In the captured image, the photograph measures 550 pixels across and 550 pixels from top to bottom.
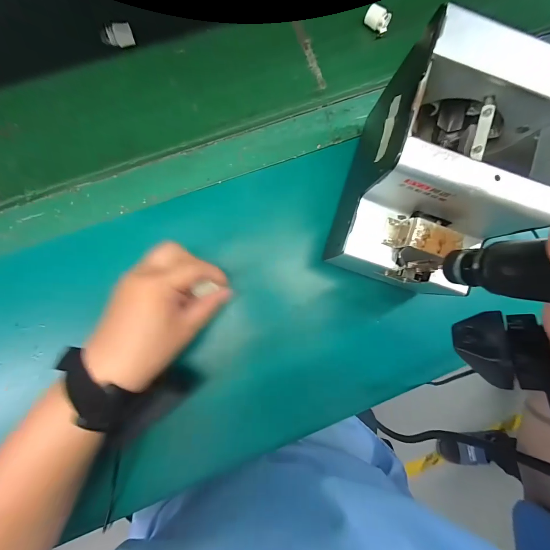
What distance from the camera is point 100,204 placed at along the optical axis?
31.4cm

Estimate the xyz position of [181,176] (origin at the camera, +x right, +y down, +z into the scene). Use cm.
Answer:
(-10.7, -11.3, 31.7)

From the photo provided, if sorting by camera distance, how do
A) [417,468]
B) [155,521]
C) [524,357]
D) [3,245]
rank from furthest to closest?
[417,468] → [155,521] → [3,245] → [524,357]

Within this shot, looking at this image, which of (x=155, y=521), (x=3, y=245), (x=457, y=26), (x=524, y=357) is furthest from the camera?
(x=155, y=521)

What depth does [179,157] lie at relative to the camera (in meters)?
0.321

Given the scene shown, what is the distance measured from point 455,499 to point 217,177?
2.997 ft

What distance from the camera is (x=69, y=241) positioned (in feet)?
1.116

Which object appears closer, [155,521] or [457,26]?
[457,26]

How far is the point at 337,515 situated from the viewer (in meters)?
0.193

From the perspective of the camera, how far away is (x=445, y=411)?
0.584 m

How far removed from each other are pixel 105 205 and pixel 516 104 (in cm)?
39.5

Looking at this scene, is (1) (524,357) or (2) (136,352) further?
(2) (136,352)

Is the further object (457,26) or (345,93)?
(345,93)

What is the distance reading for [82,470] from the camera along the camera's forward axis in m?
0.231

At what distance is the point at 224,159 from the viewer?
1.076ft

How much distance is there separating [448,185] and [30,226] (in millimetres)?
407

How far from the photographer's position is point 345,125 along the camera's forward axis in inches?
13.49

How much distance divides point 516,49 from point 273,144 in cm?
22.1

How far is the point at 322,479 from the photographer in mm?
239

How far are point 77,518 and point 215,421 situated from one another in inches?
6.07

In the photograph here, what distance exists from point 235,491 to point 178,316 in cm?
17.0

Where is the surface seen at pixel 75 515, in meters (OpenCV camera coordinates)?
(-0.183, 0.220, 0.253)

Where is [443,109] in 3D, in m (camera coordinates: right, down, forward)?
(0.155, -0.152, 0.254)
